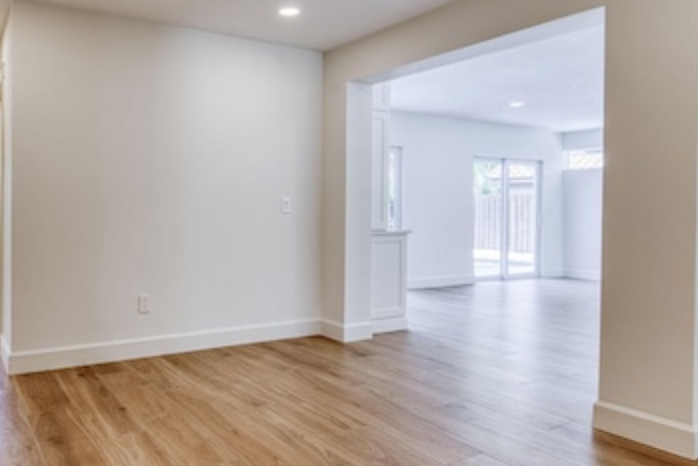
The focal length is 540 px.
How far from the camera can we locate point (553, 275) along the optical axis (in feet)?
33.9

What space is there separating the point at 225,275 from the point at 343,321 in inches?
42.6

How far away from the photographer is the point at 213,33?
160 inches

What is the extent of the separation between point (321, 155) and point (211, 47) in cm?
134

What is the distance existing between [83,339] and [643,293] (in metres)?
3.32

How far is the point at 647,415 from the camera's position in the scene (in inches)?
113

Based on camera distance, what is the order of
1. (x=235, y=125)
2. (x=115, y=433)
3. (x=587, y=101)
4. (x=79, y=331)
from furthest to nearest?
(x=587, y=101), (x=235, y=125), (x=79, y=331), (x=115, y=433)

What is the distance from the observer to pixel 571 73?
19.7 ft

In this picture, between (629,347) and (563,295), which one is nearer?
(629,347)

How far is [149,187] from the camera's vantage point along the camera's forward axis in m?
3.78

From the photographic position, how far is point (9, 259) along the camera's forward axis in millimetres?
3296

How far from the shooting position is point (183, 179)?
3.95 m

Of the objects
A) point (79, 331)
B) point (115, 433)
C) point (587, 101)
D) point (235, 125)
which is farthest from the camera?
point (587, 101)

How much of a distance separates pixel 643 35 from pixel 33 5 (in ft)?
11.6

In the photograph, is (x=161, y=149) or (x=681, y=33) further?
(x=161, y=149)

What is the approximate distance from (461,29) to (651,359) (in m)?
2.15

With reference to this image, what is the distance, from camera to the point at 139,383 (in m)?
3.27

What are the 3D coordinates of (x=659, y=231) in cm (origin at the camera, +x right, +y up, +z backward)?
(140, 2, -281)

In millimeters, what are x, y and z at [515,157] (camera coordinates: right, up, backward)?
(2726, 1344, -9803)

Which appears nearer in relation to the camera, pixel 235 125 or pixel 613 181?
pixel 613 181

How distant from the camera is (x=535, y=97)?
23.8 feet

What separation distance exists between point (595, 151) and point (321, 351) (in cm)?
762

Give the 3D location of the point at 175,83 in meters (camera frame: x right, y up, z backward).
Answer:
(-1.34, 1.15, -3.87)
